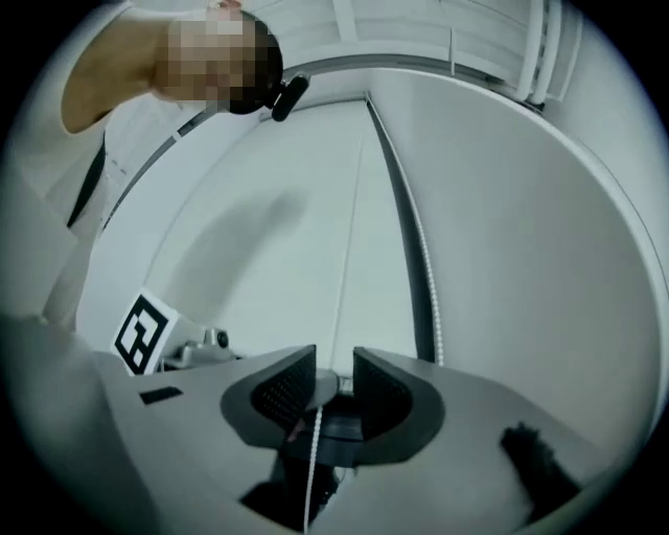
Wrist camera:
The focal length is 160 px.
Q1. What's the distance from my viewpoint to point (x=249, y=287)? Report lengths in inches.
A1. 10.2 inches

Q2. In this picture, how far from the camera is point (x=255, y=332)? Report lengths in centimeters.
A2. 22.2 centimeters

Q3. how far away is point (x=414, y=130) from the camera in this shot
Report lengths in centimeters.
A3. 20.5 centimeters

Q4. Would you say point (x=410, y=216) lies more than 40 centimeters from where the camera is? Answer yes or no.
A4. no

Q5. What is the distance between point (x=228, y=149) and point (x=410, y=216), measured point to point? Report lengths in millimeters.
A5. 940 millimeters

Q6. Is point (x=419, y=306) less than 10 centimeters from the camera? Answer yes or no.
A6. no

